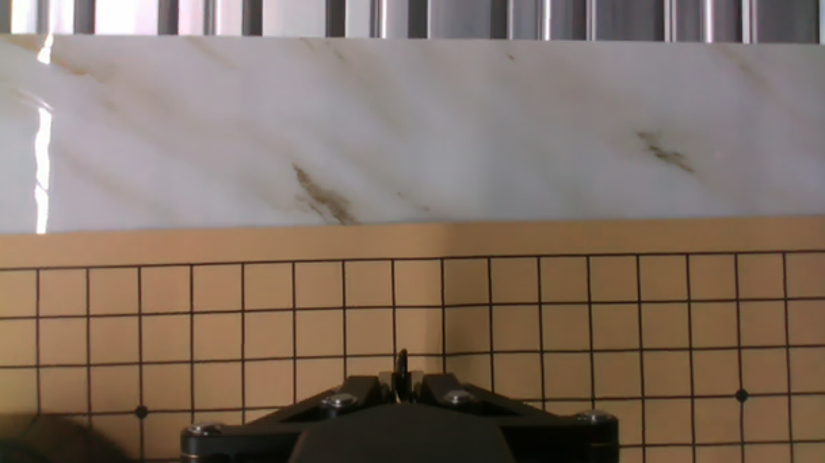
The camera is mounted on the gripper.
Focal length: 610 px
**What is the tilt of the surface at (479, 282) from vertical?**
around 89 degrees

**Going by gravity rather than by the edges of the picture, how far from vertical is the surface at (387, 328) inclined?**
around 90 degrees

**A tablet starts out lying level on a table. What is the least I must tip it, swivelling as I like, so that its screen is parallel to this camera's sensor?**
around 2 degrees

